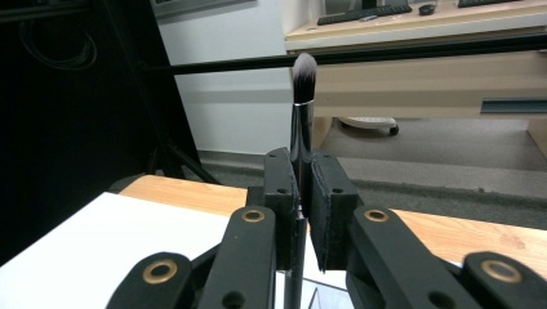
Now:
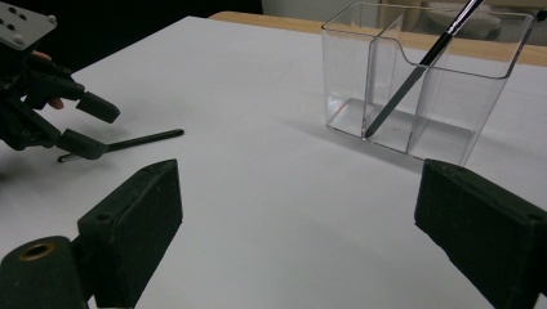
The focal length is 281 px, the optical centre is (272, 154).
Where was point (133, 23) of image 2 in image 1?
[48, 170]
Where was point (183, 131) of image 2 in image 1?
out of view
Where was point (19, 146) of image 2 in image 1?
out of view
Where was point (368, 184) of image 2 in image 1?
out of view
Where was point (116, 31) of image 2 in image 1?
[26, 182]
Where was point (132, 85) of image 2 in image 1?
out of view
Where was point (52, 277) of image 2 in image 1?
on the gripper
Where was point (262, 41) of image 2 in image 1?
[184, 234]
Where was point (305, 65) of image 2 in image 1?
hidden
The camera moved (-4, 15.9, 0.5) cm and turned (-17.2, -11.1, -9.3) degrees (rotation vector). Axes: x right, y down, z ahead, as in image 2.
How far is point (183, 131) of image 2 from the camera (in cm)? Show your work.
In image 1: out of view, so can't triangulate
Depth by eye ≈ 31.7 cm
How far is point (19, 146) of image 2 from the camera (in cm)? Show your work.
In image 1: out of view, so can't triangulate
Depth by eye ≈ 24.2 cm
